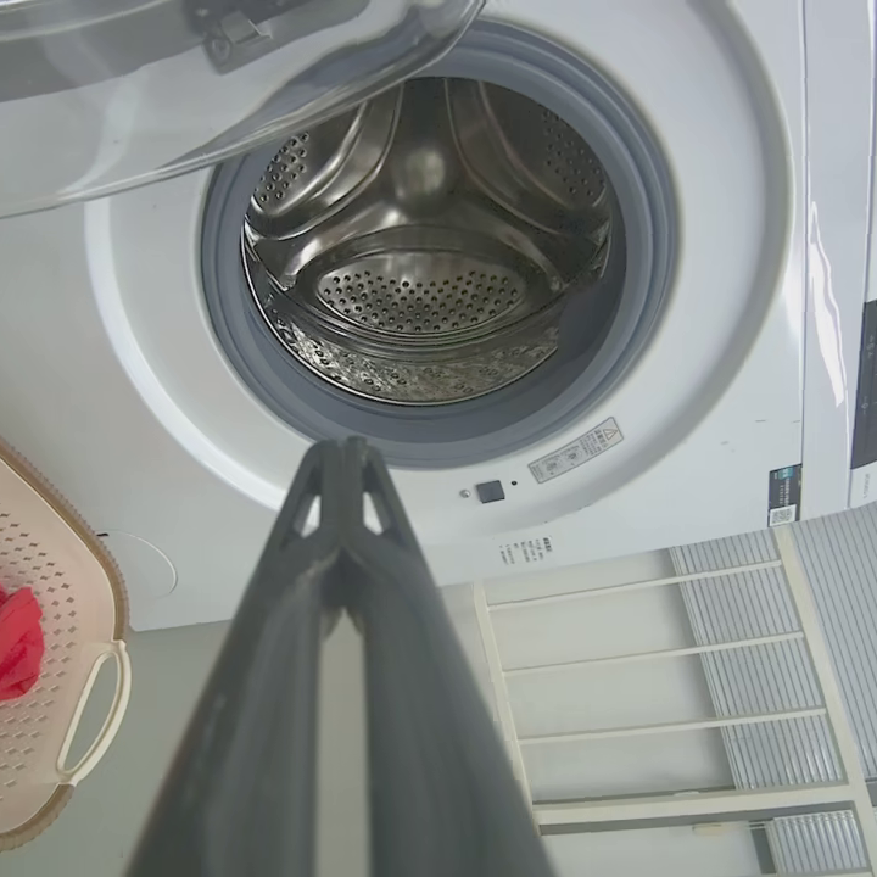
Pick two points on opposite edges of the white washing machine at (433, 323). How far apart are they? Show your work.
Actual size ≈ 40.6 cm
Edges: (393, 107), (481, 577)
Size in the image = sqrt((481 - 393)^2 + (577 - 107)^2) = 478 px
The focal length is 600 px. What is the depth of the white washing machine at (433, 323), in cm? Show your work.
Depth = focal length * actual size / size in the image = 600 * 40.6 / 478 = 51.0 cm
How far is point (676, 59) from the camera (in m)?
0.347
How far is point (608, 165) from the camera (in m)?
0.389
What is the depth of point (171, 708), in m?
0.770
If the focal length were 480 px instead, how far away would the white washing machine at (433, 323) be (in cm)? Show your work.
Depth = focal length * actual size / size in the image = 480 * 40.6 / 478 = 40.8 cm
